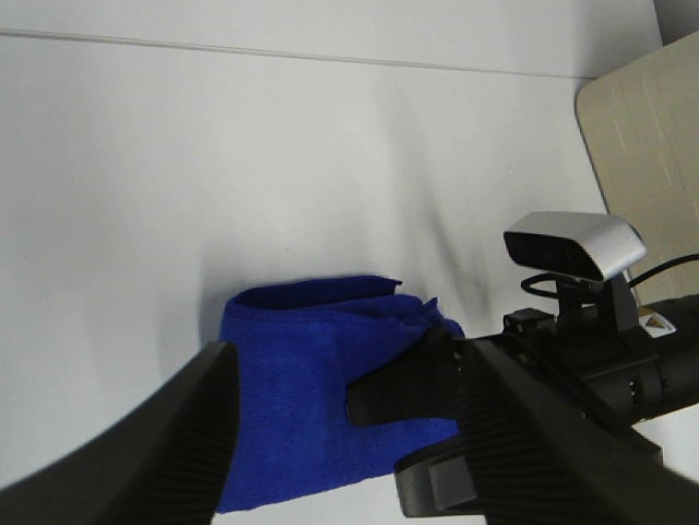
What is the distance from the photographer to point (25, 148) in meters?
0.257

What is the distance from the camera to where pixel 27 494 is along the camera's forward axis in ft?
0.211

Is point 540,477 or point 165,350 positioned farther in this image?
point 165,350

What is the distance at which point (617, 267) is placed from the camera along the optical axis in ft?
0.756

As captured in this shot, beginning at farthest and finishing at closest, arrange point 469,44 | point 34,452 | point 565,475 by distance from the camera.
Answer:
point 469,44 > point 34,452 > point 565,475

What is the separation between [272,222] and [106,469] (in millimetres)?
260

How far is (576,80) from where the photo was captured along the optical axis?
0.546m

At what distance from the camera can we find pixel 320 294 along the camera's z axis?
0.336 meters

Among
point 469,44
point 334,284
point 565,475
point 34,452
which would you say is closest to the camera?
point 565,475

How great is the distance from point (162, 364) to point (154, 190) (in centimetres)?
9.1

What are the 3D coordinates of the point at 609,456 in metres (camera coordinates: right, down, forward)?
(0.036, 0.030, 0.075)

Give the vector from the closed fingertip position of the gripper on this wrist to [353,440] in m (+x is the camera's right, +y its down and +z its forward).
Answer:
(0.003, 0.078, 0.175)

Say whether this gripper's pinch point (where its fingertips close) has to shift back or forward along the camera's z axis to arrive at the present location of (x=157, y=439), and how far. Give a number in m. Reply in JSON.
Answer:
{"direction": "back", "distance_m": 0.042}

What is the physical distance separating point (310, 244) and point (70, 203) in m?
0.137

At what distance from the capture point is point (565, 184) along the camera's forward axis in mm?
512

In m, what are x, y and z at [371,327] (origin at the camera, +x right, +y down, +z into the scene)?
(0.013, 0.048, 0.293)

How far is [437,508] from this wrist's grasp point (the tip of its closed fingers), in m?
0.132

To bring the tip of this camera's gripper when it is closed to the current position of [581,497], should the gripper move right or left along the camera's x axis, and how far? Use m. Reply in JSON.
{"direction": "right", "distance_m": 0.028}

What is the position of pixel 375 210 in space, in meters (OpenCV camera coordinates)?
(0.019, -0.020, 0.375)

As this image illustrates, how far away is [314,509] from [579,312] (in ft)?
0.616

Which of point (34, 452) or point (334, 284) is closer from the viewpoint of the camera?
point (34, 452)

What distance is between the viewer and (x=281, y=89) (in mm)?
344

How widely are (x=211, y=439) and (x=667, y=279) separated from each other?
0.501m

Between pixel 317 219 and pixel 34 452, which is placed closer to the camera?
pixel 34 452

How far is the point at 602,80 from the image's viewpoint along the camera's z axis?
0.510 meters

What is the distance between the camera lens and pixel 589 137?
1.730ft

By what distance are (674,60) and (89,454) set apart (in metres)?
0.519
